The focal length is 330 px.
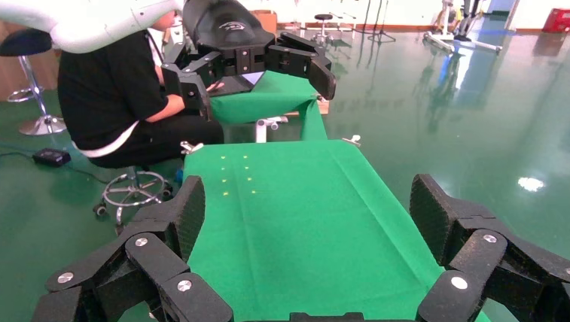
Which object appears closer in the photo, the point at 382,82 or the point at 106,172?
the point at 106,172

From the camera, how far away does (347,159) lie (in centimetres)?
105.0

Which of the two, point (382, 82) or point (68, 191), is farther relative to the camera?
point (382, 82)

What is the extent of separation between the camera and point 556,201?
1.804 meters

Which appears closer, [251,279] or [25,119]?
[251,279]

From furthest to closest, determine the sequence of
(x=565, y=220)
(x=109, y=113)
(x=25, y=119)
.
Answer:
1. (x=25, y=119)
2. (x=565, y=220)
3. (x=109, y=113)

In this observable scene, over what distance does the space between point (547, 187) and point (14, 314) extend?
2.638m

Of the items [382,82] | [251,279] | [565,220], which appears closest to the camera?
[251,279]

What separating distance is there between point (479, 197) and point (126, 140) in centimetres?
183.1

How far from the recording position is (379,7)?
4725 mm

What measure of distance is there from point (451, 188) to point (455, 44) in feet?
11.328

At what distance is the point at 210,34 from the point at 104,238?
139.7 cm

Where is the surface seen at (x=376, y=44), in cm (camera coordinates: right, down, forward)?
(124.8, -159.4, 449.9)

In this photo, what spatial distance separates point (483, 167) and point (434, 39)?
3.183 m

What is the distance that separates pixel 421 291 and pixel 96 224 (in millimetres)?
1424

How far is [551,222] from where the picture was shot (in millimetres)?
1671

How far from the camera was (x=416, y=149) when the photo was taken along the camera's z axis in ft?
7.415

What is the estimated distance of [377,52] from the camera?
166.46 inches

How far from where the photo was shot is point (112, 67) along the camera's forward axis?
1.116 meters

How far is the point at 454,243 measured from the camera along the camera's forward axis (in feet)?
0.374

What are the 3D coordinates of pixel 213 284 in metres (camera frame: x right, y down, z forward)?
(-0.143, 0.246, 0.652)

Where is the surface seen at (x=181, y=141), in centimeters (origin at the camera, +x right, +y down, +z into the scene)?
(-40.9, -7.8, 129.8)

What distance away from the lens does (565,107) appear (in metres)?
2.813
